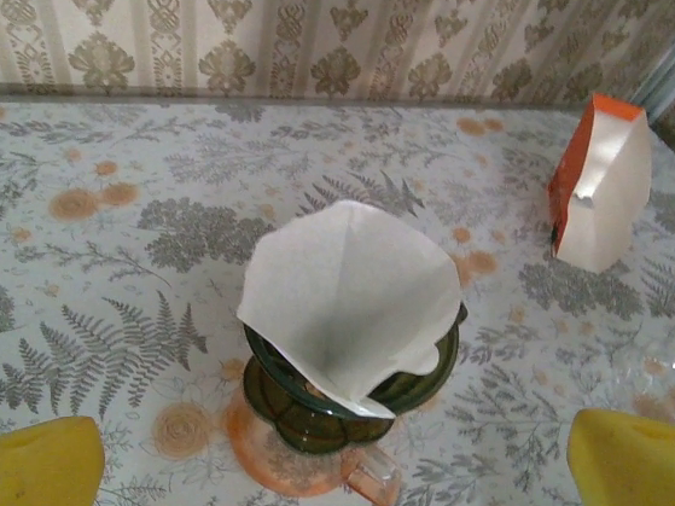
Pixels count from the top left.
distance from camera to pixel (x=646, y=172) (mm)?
474 millimetres
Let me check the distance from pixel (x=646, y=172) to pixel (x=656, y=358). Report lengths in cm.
18.5 centimetres
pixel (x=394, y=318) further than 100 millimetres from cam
Yes
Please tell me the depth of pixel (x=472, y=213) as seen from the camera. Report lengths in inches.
21.4 inches
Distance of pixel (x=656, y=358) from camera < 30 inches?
Yes
